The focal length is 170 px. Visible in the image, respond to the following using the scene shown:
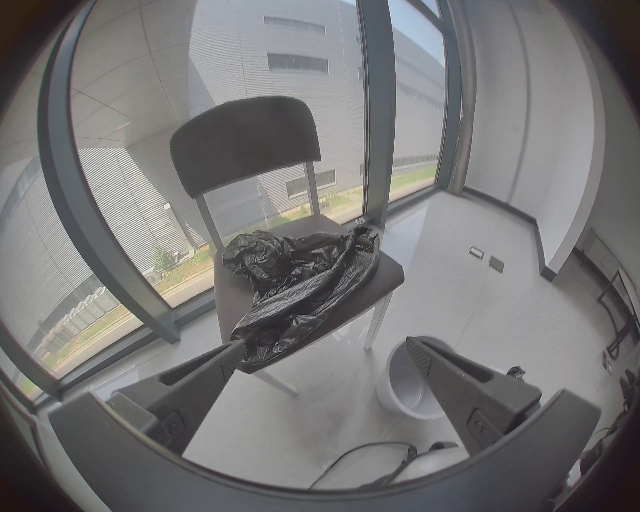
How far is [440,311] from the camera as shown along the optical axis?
0.704 m

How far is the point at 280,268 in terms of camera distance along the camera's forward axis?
31.1 cm

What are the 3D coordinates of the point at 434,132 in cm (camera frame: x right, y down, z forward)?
(123.8, -135.3, 139.5)

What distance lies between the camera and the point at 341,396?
500 millimetres

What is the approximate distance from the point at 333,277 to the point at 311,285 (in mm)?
47

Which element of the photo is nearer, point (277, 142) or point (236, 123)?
point (236, 123)

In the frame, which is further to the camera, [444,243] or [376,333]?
[444,243]

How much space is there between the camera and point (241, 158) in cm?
37.0

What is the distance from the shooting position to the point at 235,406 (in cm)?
46.8

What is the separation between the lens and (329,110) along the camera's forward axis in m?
0.745

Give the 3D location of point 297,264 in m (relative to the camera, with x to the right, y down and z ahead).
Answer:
(-0.042, 0.013, 0.314)

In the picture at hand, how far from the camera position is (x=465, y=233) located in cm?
116.0

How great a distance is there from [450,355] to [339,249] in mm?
301

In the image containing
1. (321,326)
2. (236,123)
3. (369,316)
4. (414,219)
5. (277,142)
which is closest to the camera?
(321,326)

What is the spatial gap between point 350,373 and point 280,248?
0.546m

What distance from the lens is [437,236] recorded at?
1.144 m

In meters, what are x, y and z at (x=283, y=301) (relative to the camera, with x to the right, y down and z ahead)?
(-0.053, 0.064, 0.244)

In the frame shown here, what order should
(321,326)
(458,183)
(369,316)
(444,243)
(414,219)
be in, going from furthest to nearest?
(458,183) → (414,219) → (444,243) → (369,316) → (321,326)

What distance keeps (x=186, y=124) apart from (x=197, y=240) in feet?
1.787

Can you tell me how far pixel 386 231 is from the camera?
124.0 centimetres

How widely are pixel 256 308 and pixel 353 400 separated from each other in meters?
0.537

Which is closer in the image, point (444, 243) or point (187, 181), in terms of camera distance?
point (187, 181)

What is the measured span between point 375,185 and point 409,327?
35.81 inches
